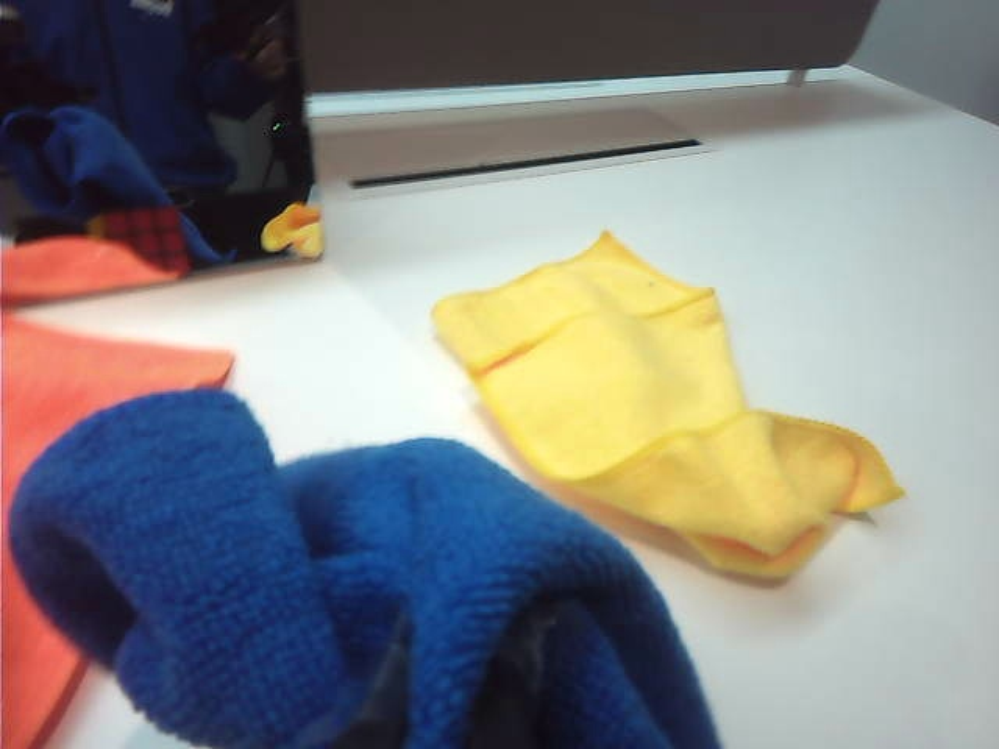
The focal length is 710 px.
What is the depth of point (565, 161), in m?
0.627
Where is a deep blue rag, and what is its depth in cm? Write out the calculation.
Position in the image: (71, 163)
Opposite edges: (80, 108), (88, 219)
Size in pixels = √((88 − 80)² + (219 − 108)²) = 111 px
True size ≈ 5.5 cm
Distance from the camera = focal length × true size ÷ size in pixels = 710 × 5.5 ÷ 111 = 35.2 cm
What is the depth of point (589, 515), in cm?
31.1
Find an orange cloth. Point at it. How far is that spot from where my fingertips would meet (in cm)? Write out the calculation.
Where the fingertips would meet: at (443, 660), depth ≈ 9.5 cm
Orange cloth: at (60, 266), depth ≈ 37.2 cm
Forward = object depth − fingertip depth = 37.2 − 9.5 = 27.7 cm
Right of the fingertips ≈ -22.7 cm
Down from the fingertips ≈ -9.6 cm
Straight-line distance = √(forward² + right² + down²) = √(27.7² + (-22.7)² + (-9.6)²) = 37.1 cm
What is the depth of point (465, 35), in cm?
64.8
